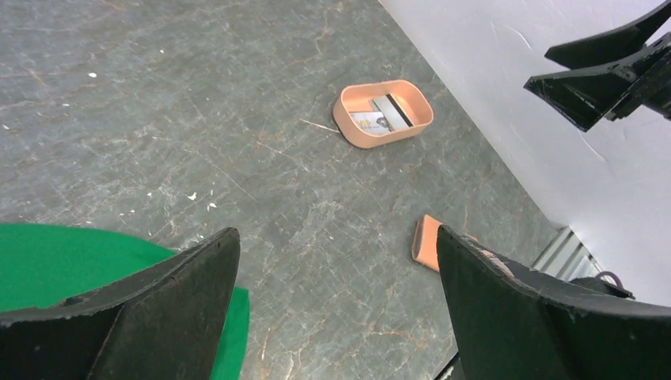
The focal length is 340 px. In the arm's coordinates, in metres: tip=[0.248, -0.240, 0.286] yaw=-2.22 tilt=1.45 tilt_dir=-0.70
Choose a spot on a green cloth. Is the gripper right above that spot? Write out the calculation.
Green cloth: pixel (62, 261)
Where the gripper would land: (235, 331)
Error right in the picture ≈ -0.169 m
Error up in the picture ≈ 0.051 m
Picture right, in the arm's axes = (cos(yaw), sin(yaw)) = (cos(-2.22), sin(-2.22)) = (-0.605, -0.797)
Picture up, in the arm's axes = (-sin(yaw), cos(yaw)) = (0.797, -0.605)
Move = error right × picture right + error up × picture up = -0.169 × (-0.605, -0.797) + 0.051 × (0.797, -0.605) = (0.143, 0.104) m
Goal = tip + move = (0.248, -0.240) + (0.143, 0.104) = (0.391, -0.136) m
Distance to move = √(0.143² + 0.104²) = 0.177 m
Lined up (within 0.02 m)? 0.177 ≥ 0.02, so no
